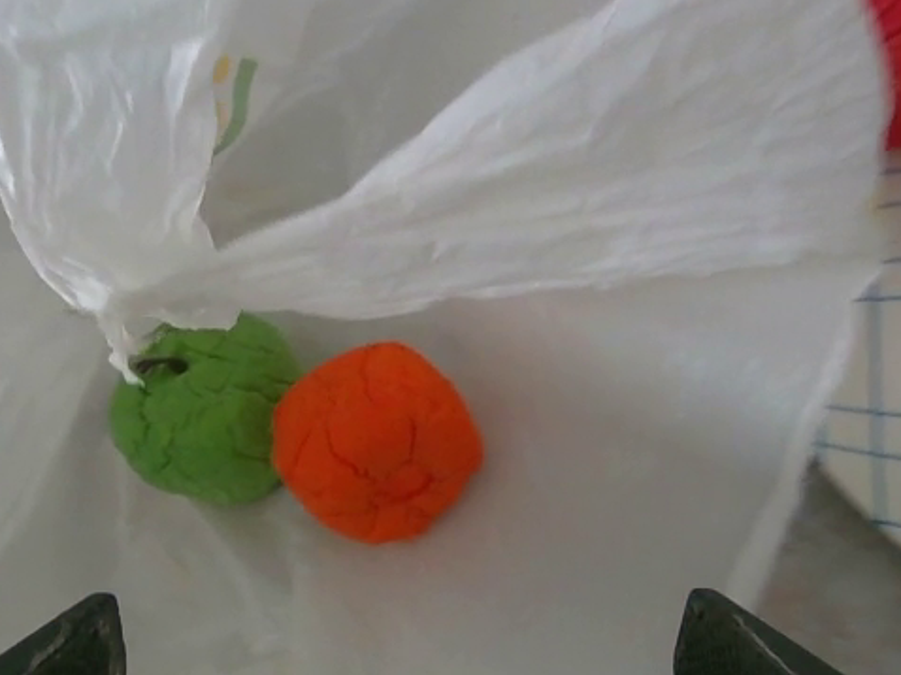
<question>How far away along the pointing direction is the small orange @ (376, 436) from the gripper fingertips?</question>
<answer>Approximately 0.116 meters.</answer>
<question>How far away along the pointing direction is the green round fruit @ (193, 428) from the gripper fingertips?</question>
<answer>Approximately 0.147 meters.</answer>
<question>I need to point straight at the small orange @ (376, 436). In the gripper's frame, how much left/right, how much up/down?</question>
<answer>0.006 meters to the left, then 0.042 meters down.</answer>
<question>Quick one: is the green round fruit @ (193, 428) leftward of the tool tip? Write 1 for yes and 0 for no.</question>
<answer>1</answer>
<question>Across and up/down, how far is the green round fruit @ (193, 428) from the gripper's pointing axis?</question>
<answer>0.070 meters to the left, then 0.059 meters down.</answer>
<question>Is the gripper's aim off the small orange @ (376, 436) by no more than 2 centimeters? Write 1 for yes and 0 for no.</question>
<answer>0</answer>
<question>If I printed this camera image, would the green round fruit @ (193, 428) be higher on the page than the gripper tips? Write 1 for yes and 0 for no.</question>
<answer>1.</answer>
